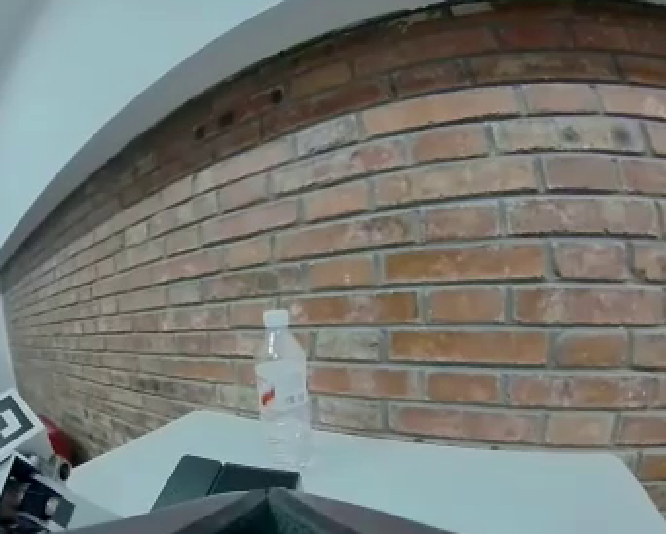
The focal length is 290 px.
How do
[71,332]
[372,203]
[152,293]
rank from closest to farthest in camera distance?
1. [372,203]
2. [152,293]
3. [71,332]

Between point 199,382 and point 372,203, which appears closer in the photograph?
point 372,203

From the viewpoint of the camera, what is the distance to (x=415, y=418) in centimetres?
42.3

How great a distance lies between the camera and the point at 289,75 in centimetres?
54.4

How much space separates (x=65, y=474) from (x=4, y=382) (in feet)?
8.360

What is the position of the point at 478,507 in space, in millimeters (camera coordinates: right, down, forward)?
(182, 255, 257)

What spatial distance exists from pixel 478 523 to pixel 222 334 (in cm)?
53.1

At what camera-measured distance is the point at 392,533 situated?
0.209 feet

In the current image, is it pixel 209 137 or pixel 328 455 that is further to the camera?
pixel 209 137

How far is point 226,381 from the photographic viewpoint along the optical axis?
55.5 centimetres

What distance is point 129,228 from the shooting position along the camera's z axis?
27.60 inches

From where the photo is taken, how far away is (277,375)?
1.081ft

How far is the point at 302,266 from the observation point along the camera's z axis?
510 millimetres

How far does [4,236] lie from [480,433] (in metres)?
1.865

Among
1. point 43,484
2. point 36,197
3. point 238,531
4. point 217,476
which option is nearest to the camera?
point 238,531

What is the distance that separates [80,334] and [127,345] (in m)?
0.346

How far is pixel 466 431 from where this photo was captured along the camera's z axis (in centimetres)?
39.5

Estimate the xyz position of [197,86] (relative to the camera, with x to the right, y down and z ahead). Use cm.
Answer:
(-24.7, -37.5, 53.5)

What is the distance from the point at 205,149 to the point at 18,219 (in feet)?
3.150

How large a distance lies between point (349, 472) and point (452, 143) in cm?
49.3

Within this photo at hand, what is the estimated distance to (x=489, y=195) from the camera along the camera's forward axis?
41.9cm

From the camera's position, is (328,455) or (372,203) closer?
(328,455)

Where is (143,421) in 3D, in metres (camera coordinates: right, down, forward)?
(-0.555, 0.440, 0.664)
